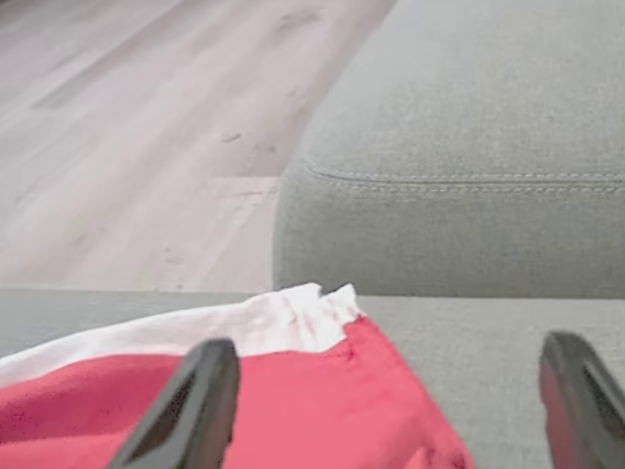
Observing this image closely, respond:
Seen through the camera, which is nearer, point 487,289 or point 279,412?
point 279,412

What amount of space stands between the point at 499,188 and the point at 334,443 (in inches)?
11.02

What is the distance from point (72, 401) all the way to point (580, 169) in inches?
12.54

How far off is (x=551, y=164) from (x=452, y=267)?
85 millimetres

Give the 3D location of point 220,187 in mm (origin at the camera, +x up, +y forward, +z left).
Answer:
(74, 1239, 146)

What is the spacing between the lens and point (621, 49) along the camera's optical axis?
19.56 inches

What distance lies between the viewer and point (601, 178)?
42.5cm

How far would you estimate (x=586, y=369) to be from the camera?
0.328 feet

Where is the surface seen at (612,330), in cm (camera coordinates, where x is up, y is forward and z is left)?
(-3.5, 26.8, -11.1)

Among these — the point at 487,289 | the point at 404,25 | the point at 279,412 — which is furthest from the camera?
the point at 404,25

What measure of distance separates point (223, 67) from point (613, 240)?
141.8cm

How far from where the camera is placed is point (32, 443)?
0.702 feet

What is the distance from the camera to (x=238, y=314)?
0.28m

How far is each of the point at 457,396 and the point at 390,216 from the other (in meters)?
0.24

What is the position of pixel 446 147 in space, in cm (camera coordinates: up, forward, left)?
(5.4, 47.0, -8.5)

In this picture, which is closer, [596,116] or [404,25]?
[596,116]

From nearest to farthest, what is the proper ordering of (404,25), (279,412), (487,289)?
1. (279,412)
2. (487,289)
3. (404,25)

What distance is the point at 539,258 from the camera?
1.427 ft

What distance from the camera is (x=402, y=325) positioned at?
0.963 ft

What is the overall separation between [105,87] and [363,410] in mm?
1667

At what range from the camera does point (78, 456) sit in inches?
8.23

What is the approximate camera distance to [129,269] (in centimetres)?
106.6
